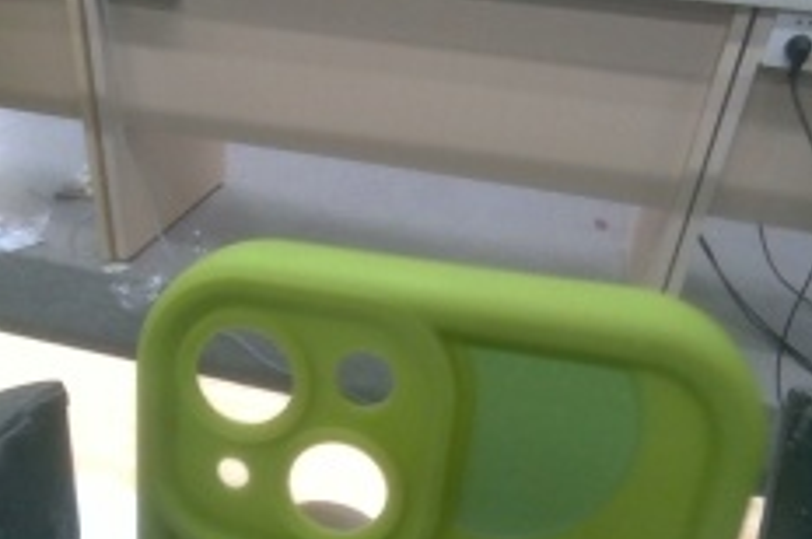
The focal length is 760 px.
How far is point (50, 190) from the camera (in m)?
2.02
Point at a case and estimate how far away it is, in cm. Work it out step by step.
Position in the image: (446, 533)
Edges: (141, 511), (743, 511)
Size in the image = 743 - 141 = 602 px
Actual size ≈ 7.5 cm
Depth = focal length · actual size / size in the image = 760 · 7.5 / 602 = 9.5 cm
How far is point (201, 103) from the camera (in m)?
1.49
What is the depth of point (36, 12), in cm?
145.7
